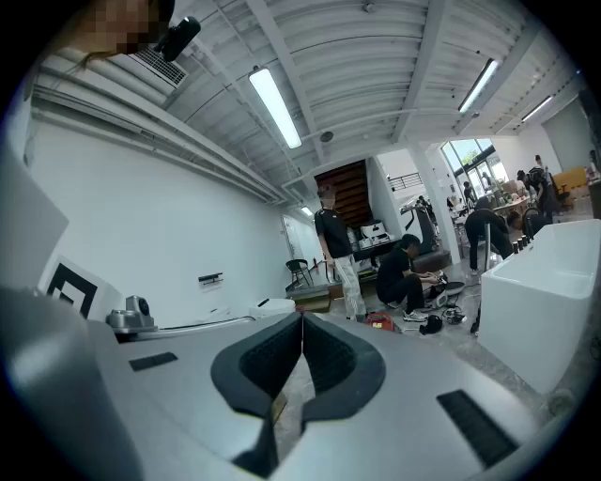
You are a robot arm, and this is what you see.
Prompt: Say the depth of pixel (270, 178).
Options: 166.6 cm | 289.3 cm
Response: 289.3 cm

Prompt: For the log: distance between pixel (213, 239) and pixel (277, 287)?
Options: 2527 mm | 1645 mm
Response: 1645 mm

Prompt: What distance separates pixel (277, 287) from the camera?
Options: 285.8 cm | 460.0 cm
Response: 285.8 cm

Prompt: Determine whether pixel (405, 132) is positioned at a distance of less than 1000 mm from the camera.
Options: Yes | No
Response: No

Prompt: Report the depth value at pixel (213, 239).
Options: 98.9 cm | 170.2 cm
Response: 170.2 cm

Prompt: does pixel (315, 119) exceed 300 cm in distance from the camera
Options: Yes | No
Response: No

